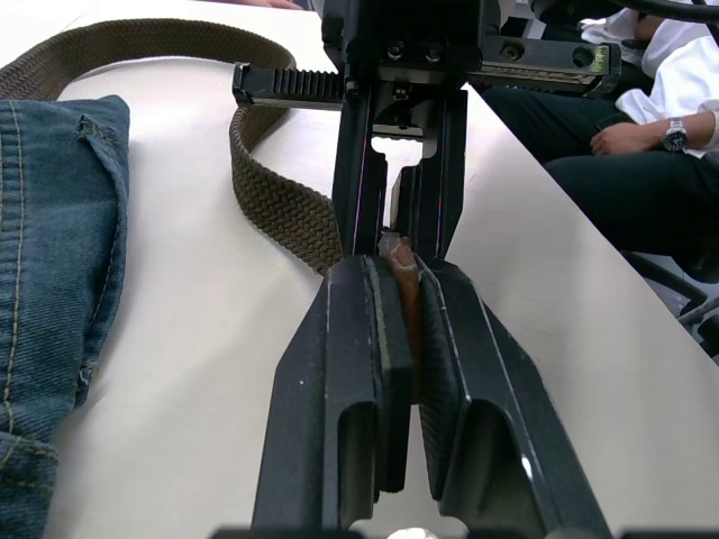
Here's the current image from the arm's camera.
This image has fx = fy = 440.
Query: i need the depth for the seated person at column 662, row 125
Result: 89.5 centimeters
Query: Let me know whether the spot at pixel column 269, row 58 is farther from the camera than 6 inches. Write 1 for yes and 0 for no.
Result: 1
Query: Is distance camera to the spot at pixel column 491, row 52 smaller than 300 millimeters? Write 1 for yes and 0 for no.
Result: 1
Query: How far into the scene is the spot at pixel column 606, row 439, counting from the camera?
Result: 16.2 centimeters
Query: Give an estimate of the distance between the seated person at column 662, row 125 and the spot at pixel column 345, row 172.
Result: 102.3 centimeters
